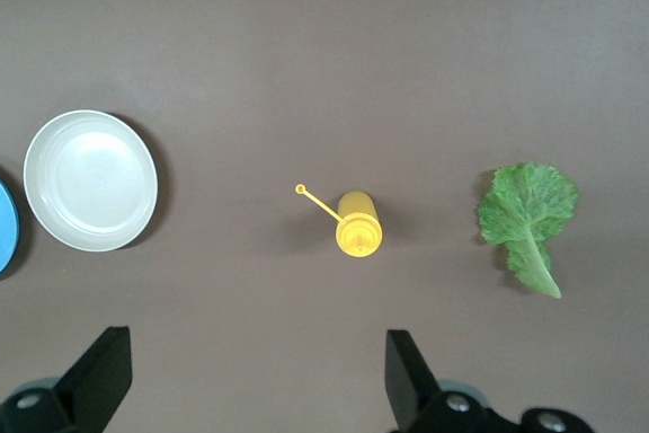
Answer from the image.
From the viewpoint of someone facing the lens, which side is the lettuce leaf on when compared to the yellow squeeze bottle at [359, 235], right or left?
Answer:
left
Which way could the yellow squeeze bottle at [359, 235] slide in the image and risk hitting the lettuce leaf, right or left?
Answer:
right
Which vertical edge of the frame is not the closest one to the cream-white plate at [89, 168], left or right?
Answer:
right
